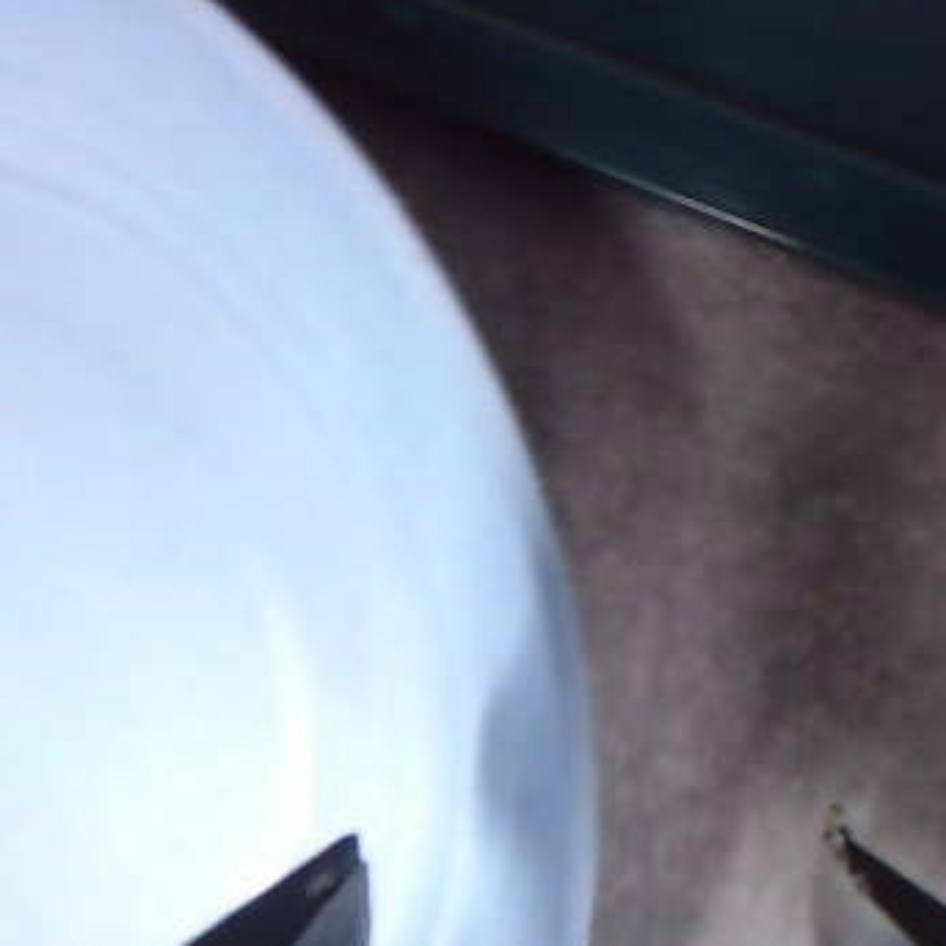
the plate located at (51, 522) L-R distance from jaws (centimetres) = left 7.0
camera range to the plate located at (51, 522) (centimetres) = 16.1
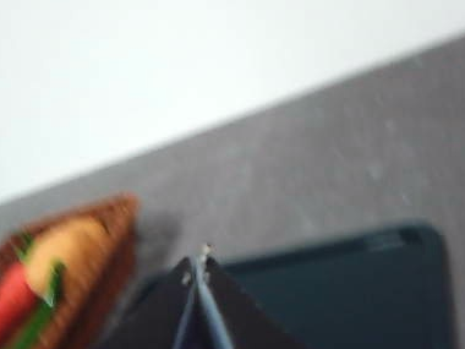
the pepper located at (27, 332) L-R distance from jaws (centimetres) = left 15.4
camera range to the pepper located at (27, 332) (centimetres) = 50.6
